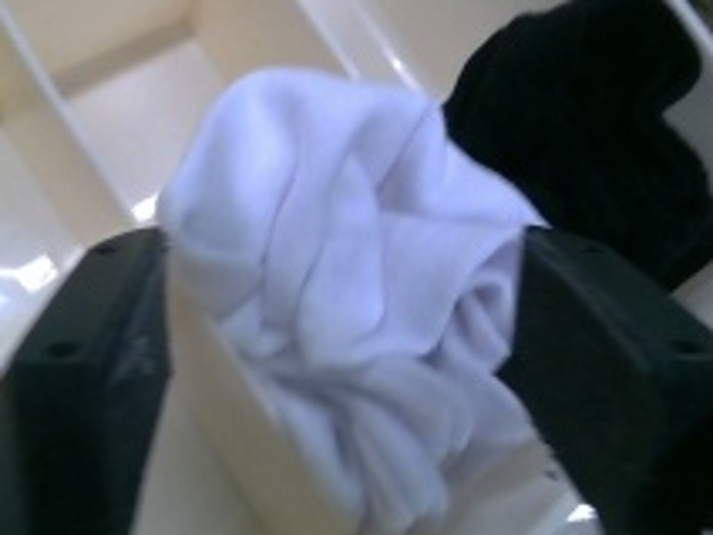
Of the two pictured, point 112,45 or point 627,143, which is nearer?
point 627,143

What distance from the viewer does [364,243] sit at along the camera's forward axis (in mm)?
139

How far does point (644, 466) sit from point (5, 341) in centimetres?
13.1

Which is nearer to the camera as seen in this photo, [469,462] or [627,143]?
[469,462]

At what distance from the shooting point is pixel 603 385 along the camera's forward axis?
81mm

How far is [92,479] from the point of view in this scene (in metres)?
0.069

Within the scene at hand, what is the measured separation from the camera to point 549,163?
0.517 ft

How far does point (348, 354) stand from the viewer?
12.4cm

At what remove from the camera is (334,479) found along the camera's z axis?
0.121m

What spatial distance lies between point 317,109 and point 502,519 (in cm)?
7.4

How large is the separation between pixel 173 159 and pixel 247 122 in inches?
2.42

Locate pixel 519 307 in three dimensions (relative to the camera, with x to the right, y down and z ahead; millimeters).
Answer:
(21, 5, 99)

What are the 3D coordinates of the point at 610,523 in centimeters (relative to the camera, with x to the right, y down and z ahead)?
(2.6, 2.7, 8.1)

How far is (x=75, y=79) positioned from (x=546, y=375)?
0.138 metres

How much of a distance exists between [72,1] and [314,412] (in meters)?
0.101

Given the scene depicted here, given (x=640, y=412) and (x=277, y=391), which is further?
(x=277, y=391)

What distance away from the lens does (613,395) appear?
79 mm

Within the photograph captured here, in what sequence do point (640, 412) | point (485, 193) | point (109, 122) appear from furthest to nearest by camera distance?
point (109, 122) → point (485, 193) → point (640, 412)

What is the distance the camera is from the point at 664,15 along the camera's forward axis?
15.6cm

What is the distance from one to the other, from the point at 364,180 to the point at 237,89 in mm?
30

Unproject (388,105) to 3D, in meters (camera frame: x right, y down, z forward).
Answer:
(0.006, -0.030, 0.136)

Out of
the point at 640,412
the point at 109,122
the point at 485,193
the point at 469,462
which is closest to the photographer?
the point at 640,412

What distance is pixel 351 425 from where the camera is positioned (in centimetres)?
12.3
